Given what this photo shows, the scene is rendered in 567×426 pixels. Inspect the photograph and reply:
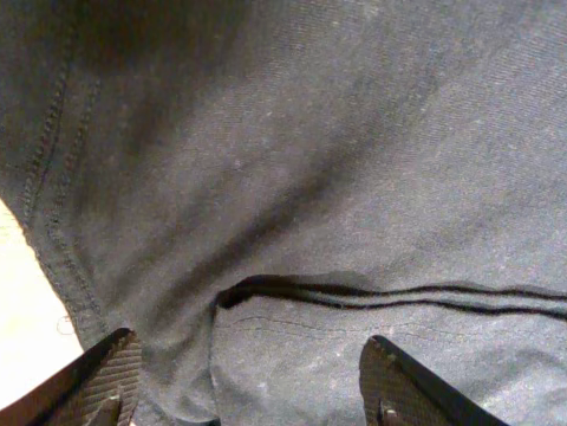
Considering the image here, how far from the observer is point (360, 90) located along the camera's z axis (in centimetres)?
10.3

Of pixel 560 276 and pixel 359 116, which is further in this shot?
pixel 560 276

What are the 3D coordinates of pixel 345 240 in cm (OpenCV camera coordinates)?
(2.0, 0.9, 13.1)

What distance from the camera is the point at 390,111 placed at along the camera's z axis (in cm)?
10.8

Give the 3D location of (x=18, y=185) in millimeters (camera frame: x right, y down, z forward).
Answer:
(-78, -8, 106)

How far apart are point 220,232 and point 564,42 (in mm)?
106

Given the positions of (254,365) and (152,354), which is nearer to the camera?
(152,354)

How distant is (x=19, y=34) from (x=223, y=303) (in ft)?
0.336

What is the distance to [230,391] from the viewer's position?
17.3 cm

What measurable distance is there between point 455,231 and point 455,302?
0.035 meters

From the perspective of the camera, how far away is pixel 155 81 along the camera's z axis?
0.313 feet

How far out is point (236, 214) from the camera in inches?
4.75

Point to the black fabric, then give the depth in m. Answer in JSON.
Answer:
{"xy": [347, 141], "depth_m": 0.111}

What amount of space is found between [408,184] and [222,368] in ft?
0.355

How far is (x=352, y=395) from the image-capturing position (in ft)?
0.266

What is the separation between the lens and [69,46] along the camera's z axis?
0.290ft

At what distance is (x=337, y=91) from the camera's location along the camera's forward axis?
0.337 feet

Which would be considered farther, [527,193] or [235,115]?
[527,193]
